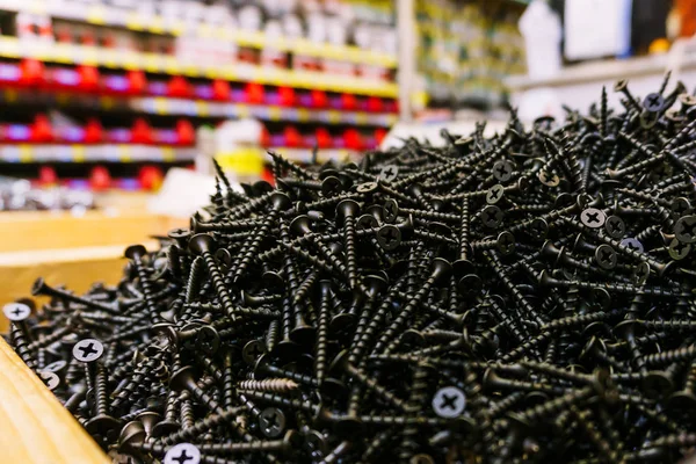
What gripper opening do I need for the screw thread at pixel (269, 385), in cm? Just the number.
0.4

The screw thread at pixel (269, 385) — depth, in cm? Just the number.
22.5

